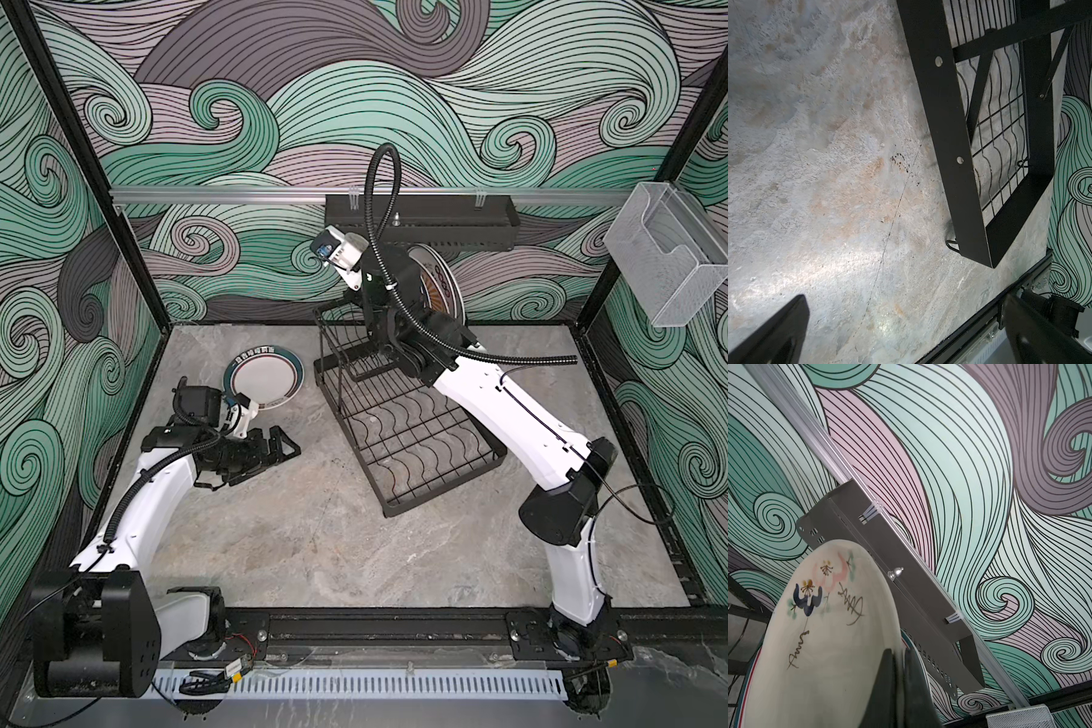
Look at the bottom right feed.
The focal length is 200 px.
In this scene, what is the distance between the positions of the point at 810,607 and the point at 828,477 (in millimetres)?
264

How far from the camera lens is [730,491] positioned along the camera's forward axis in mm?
387

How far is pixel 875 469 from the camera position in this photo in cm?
36.1

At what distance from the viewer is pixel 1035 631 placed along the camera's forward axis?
502 millimetres

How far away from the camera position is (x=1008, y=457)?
348 mm

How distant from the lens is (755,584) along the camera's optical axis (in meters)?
0.477

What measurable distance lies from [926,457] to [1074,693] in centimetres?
66.0

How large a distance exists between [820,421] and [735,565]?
0.377m

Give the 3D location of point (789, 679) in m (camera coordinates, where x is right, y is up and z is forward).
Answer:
(-0.097, -0.100, 0.160)

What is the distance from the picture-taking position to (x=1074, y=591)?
45.0cm

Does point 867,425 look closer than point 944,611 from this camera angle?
Yes

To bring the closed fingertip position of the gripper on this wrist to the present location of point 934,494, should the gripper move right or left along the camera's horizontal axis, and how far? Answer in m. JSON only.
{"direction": "right", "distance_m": 0.050}

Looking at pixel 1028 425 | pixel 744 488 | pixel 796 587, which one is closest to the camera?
pixel 796 587

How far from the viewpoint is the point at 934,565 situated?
44.1 cm

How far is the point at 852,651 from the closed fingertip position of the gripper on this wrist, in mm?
49

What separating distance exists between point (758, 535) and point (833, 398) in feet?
1.018

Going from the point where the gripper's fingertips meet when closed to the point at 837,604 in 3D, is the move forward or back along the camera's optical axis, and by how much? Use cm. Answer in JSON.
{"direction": "forward", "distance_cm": 6.0}

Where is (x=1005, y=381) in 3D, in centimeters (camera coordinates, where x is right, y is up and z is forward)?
(13.7, 22.3, 30.5)

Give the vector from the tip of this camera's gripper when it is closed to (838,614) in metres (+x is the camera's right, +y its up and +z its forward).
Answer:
(-0.048, 0.002, 0.055)

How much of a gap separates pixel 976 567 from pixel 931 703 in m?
0.391

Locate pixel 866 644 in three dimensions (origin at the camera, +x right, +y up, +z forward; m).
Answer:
(-0.027, -0.057, 0.126)

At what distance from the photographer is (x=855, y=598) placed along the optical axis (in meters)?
0.142

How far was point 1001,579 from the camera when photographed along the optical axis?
17.59 inches

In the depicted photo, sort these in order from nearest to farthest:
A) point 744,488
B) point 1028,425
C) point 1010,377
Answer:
point 1010,377 < point 1028,425 < point 744,488

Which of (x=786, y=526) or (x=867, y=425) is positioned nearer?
(x=867, y=425)

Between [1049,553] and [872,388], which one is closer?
[872,388]

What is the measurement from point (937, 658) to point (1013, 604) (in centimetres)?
23.7
